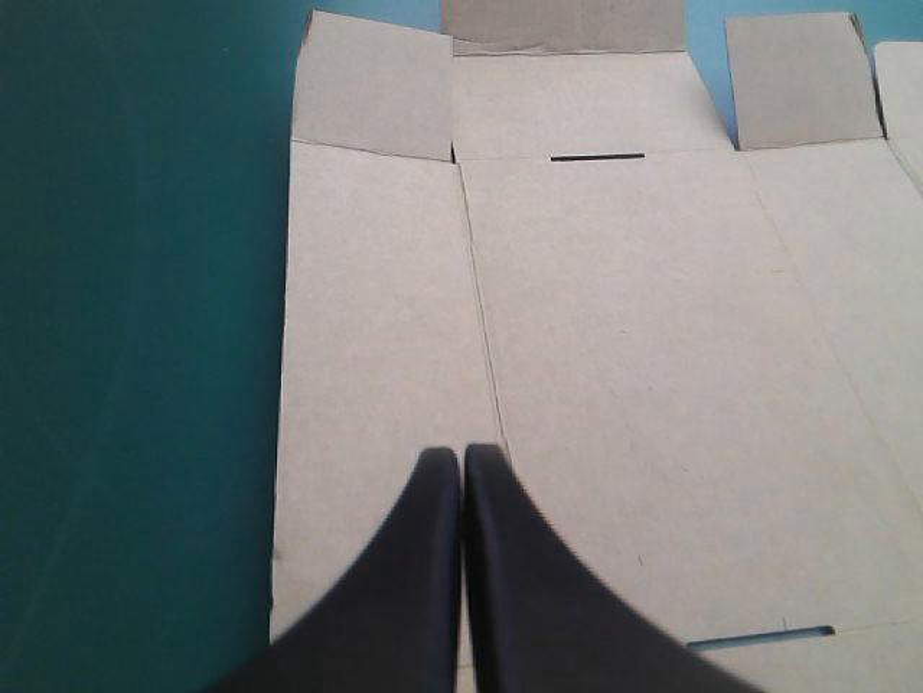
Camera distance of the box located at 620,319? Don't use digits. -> Three hundred forty-nine millimetres
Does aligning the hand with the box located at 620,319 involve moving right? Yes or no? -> Yes
